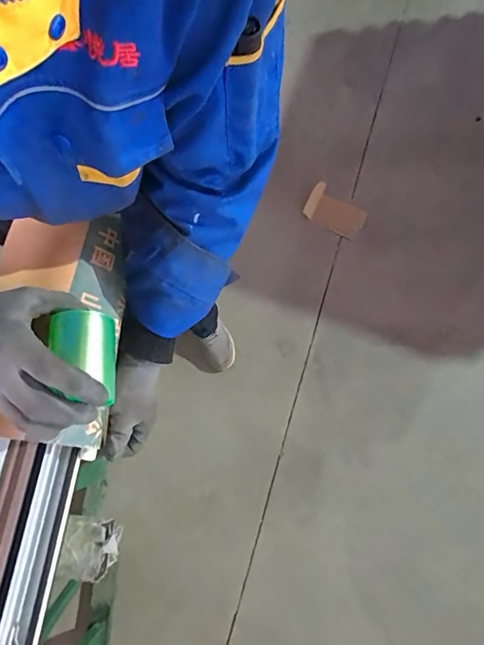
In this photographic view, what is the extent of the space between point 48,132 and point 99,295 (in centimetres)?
19.5

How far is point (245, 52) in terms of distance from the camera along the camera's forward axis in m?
0.261

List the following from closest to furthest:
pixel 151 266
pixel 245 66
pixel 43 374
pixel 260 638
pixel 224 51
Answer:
pixel 224 51 < pixel 245 66 < pixel 43 374 < pixel 151 266 < pixel 260 638

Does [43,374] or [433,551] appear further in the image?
[433,551]

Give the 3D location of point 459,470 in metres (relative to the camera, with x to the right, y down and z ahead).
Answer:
(0.631, 0.429, 1.148)

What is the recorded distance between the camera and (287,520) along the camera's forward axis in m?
1.201

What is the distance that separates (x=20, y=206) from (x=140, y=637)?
1.401m

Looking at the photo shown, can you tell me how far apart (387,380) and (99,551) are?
3.336 ft

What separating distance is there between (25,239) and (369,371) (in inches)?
43.70

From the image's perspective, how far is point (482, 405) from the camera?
3.789 feet

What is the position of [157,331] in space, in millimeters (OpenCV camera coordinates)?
(-95, 10, 446)

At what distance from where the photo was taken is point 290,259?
136.8 cm

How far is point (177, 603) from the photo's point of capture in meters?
1.236

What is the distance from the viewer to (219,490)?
122.6 centimetres

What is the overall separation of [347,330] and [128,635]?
1188 millimetres

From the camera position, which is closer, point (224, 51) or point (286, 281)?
point (224, 51)

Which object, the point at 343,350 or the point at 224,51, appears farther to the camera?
the point at 343,350

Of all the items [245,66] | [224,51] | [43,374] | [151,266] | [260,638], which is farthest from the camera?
[260,638]

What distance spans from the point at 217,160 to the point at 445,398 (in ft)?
3.682

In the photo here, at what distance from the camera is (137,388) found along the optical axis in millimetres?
461

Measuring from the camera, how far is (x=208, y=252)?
422mm

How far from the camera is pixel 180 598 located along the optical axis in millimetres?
1240

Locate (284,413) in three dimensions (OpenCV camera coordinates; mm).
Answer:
(137, 297, 1290)
